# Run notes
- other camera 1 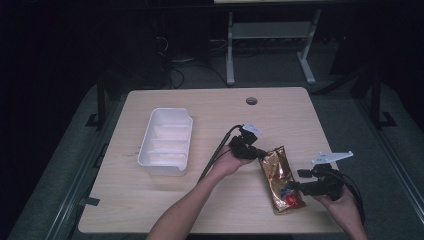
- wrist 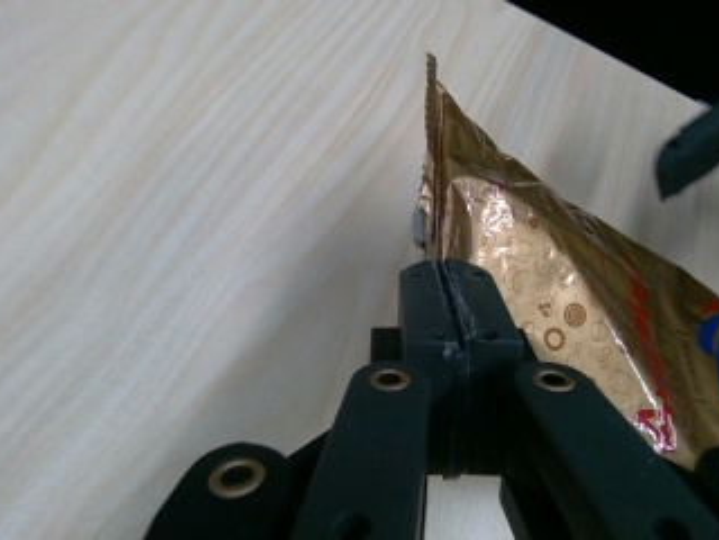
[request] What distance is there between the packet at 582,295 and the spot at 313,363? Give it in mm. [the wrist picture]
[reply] 82 mm
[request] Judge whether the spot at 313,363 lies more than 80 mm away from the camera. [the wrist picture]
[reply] yes
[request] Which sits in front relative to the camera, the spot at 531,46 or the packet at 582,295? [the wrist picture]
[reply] the packet at 582,295
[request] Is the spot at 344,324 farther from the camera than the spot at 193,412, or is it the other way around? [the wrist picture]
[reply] the spot at 344,324
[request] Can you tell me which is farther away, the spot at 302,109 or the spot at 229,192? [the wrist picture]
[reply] the spot at 302,109
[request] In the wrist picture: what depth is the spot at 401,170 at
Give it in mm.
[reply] 202 mm
